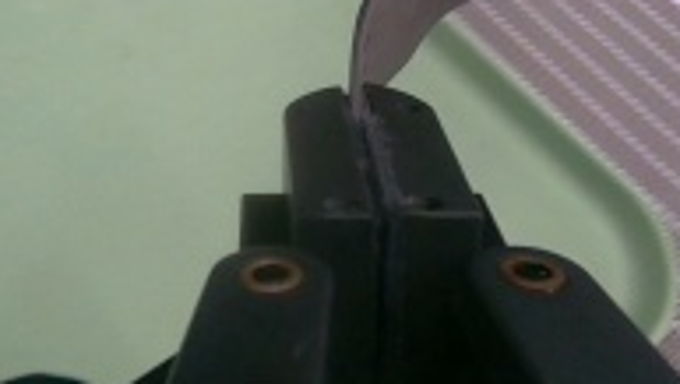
Comparing the spot at pixel (315, 332) with the spot at pixel (251, 96), the nearer to the camera is the spot at pixel (315, 332).
The estimated depth of the spot at pixel (537, 121) from the camera is 242 millimeters.
Looking at the spot at pixel (65, 294) and the spot at pixel (505, 315), what sits nearer the lens is the spot at pixel (505, 315).
The spot at pixel (142, 72) lies at roughly 242 millimeters from the camera.
Along the camera's viewing axis, the spot at pixel (667, 75) is 269 millimeters out.
The real-world distance between the spot at pixel (65, 294) and the spot at pixel (505, 315) is approximately 165 millimeters.
